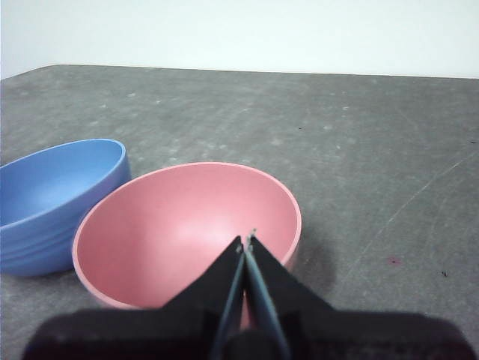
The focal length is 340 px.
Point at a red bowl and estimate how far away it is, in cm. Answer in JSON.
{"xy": [153, 235], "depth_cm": 28.2}
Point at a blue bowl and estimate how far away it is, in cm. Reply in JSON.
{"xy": [50, 187], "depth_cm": 34.3}
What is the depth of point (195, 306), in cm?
8.0
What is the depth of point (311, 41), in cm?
71.2
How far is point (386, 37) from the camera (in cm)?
66.5
